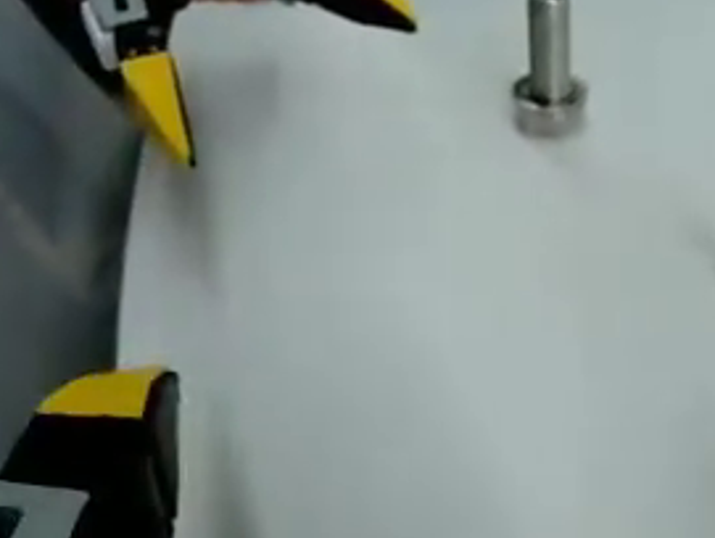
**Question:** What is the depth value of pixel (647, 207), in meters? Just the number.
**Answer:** 0.201

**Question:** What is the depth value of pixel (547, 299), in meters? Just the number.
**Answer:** 0.186

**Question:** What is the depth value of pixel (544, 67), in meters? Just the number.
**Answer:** 0.228

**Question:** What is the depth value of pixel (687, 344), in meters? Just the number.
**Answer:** 0.158

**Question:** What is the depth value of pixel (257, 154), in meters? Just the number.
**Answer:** 0.286

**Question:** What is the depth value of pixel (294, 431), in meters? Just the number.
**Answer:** 0.176

